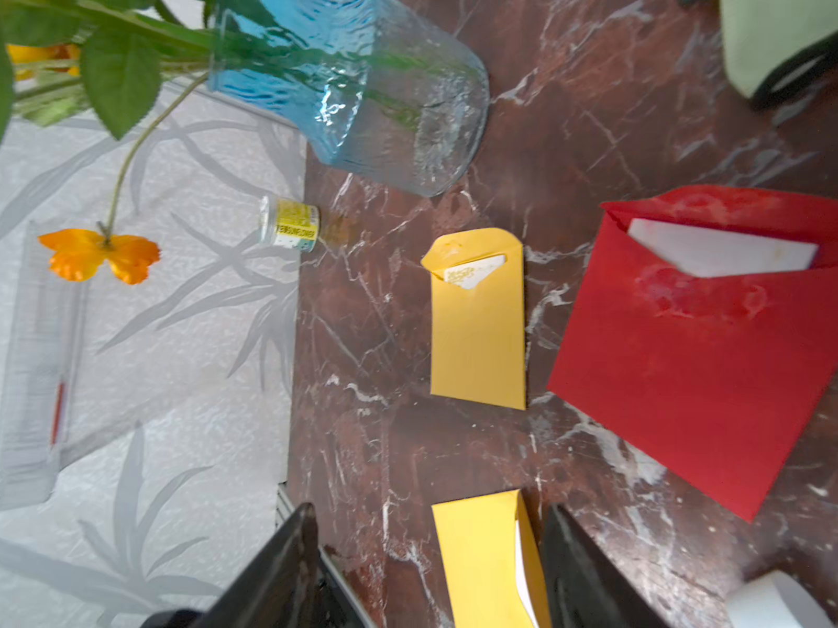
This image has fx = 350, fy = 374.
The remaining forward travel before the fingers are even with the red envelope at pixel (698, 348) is 3.2in.
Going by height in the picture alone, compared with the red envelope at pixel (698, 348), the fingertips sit lower.
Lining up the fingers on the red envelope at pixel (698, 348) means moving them 5.0in right and 0.0in up.
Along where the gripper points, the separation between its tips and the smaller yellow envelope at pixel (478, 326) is 7.6in.
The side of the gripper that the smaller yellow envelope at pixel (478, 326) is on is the right.
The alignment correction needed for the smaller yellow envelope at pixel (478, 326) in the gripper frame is 1.6in right and 1.9in down.
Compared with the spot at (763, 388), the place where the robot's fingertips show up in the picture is lower.
